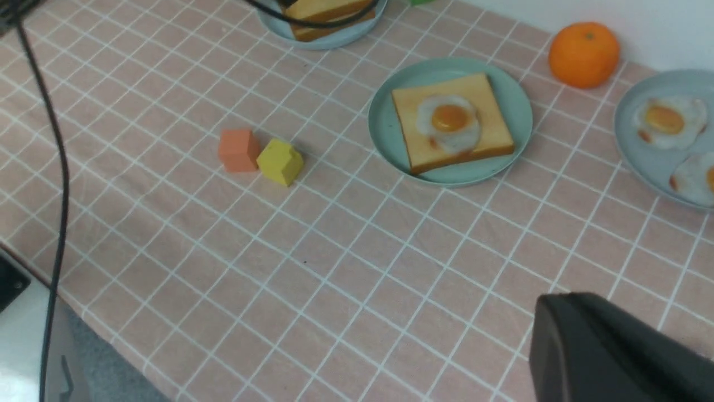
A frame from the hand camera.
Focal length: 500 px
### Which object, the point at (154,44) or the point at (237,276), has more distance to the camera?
the point at (154,44)

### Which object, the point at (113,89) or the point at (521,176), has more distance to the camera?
the point at (113,89)

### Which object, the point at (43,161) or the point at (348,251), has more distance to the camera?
the point at (43,161)

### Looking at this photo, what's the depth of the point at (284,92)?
Around 64.9 centimeters.

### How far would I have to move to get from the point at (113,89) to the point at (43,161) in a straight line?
Close to 12.9 centimeters.

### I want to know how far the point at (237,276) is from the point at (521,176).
roughly 32.4 centimeters

